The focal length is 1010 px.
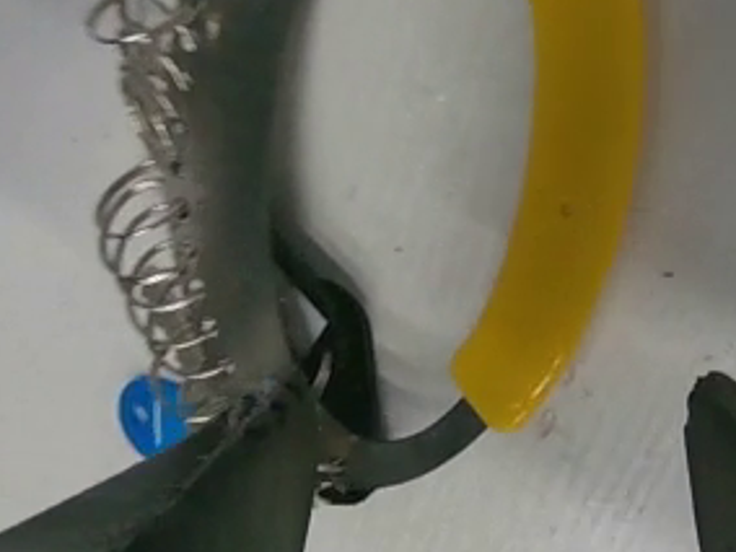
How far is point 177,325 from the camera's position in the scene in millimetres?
228

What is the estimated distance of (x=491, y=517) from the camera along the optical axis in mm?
203

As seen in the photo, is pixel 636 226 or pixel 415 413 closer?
pixel 636 226

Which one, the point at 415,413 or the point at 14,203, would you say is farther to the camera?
the point at 14,203

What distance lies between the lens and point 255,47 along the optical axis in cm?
19.4

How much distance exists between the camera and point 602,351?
17.6 centimetres

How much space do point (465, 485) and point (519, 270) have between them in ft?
0.19

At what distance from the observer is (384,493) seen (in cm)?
21.8

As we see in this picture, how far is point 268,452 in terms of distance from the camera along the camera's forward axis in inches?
4.71

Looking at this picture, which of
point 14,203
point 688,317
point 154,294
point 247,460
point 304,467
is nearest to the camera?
point 247,460

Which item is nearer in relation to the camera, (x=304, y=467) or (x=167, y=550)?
(x=167, y=550)

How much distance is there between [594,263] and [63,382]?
0.16 metres

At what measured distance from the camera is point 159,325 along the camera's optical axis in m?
0.23

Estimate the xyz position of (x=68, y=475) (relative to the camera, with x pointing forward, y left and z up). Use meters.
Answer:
(0.283, 0.079, -0.053)

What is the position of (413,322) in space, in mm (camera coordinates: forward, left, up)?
(198, -9, -9)

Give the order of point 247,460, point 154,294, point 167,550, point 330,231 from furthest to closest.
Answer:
point 154,294, point 330,231, point 247,460, point 167,550

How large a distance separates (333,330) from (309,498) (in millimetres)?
63

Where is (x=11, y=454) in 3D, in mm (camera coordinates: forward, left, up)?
(295, 97, -49)

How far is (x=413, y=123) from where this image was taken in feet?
0.60

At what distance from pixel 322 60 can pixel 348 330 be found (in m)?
0.05

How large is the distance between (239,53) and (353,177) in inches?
1.24

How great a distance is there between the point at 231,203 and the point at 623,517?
0.10m

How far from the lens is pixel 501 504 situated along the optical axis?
201 millimetres
